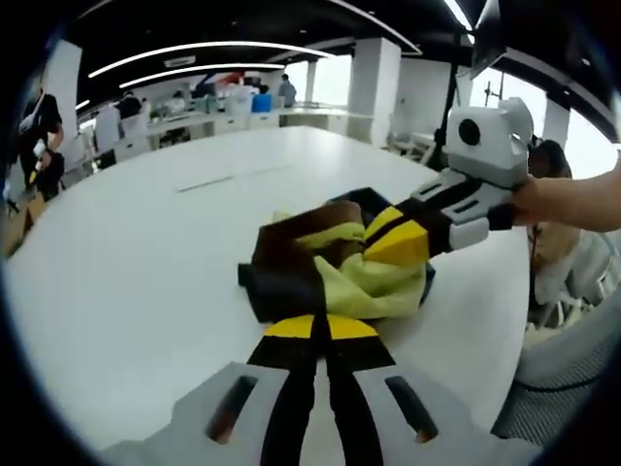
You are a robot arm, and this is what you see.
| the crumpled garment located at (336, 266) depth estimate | 5.5 in |
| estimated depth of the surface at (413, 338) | 6.1 in |
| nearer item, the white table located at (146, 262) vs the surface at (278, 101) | the white table located at (146, 262) |
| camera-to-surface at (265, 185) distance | 15.4 in |
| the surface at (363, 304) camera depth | 4.8 in |
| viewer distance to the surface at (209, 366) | 4.7 in |
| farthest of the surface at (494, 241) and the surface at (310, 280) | the surface at (494, 241) |
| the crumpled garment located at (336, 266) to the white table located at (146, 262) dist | 9.6 in |
